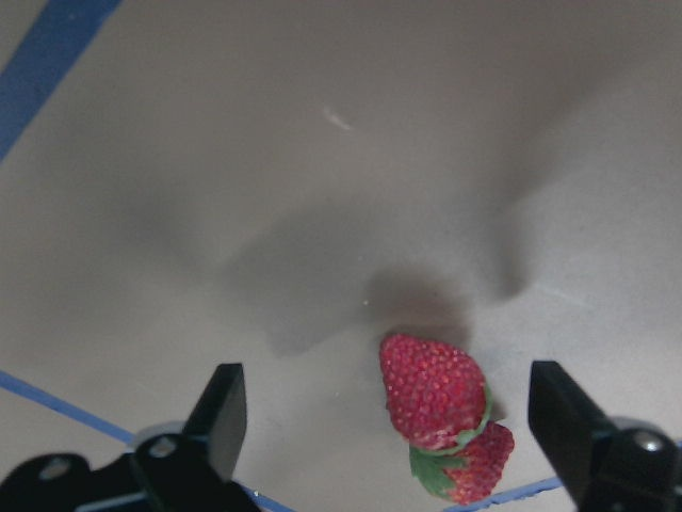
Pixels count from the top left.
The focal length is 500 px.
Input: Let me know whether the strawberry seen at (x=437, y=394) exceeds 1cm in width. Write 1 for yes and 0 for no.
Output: 1
